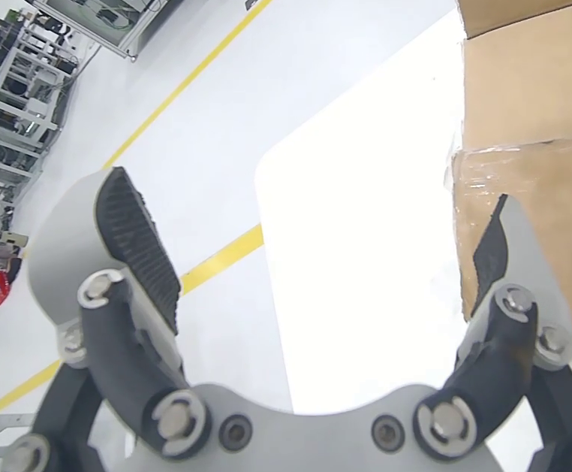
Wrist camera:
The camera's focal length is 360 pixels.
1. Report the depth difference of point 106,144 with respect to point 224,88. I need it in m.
1.04
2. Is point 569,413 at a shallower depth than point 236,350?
yes
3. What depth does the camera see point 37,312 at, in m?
3.04
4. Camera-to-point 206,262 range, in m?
1.76
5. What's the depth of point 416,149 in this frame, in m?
0.47
